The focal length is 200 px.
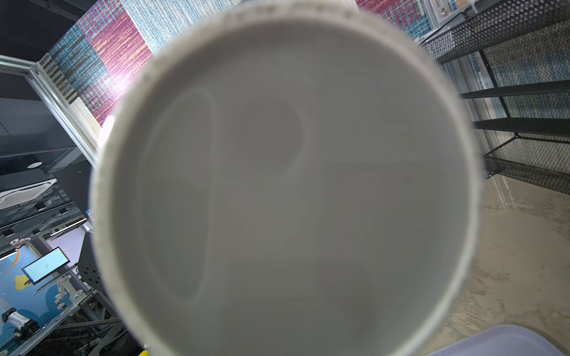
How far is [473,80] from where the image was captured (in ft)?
1.658

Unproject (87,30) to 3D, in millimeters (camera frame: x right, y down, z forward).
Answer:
(-551, -386, 567)

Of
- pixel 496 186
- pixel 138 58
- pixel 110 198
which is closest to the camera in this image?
pixel 110 198

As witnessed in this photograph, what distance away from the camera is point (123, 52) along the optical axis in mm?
576

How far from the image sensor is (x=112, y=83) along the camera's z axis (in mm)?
598

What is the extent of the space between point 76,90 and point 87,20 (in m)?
0.187

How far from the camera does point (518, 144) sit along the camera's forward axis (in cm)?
45.9

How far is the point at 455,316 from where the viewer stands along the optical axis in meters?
0.329

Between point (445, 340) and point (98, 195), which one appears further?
point (445, 340)

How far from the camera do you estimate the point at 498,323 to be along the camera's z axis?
0.295 meters

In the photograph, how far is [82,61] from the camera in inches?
23.17

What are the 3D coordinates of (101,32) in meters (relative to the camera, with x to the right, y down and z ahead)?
(-0.511, -0.380, 0.566)

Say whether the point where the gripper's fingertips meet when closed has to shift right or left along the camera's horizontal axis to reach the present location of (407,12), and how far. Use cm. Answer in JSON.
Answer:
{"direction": "right", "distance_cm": 32.6}

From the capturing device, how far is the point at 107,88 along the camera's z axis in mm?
602

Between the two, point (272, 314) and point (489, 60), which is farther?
point (489, 60)

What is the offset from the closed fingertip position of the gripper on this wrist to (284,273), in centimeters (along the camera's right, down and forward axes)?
(0.2, -2.8, -4.4)

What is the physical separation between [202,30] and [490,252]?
1.842 ft

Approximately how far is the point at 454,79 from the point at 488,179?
0.267m

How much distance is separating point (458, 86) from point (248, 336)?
0.738 m

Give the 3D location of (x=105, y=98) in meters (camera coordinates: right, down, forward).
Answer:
(-0.535, -0.218, 0.610)

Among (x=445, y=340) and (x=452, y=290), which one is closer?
(x=452, y=290)

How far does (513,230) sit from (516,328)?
0.202 meters

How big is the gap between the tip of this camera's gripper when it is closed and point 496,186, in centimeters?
67.5

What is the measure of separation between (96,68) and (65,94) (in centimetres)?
13.4

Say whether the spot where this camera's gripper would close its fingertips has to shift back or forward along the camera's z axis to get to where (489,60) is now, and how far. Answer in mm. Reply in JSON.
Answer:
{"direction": "forward", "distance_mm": 349}

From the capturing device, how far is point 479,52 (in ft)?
1.464

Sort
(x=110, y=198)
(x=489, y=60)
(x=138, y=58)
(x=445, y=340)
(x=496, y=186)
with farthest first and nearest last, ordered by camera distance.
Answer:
(x=138, y=58) → (x=496, y=186) → (x=489, y=60) → (x=445, y=340) → (x=110, y=198)
